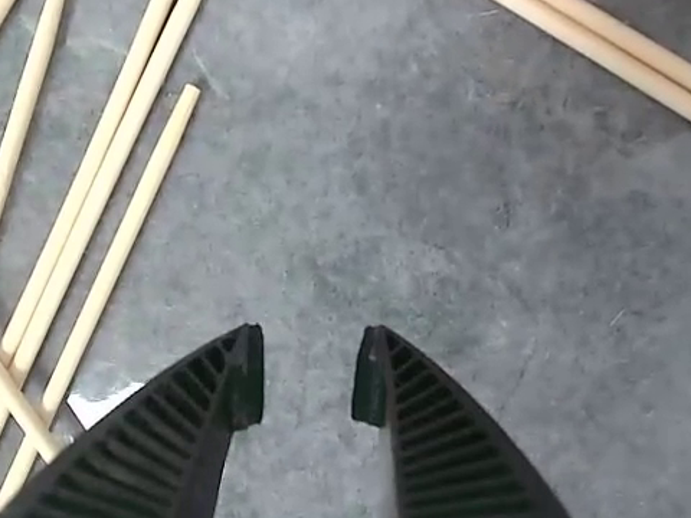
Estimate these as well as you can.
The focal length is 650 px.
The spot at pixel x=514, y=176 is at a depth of 7.1 inches.
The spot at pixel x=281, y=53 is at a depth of 7.1 inches.
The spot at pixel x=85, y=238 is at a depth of 7.4 inches.
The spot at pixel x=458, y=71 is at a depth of 7.0 inches.
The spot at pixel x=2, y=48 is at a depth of 7.3 inches.
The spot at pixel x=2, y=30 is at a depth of 7.2 inches.
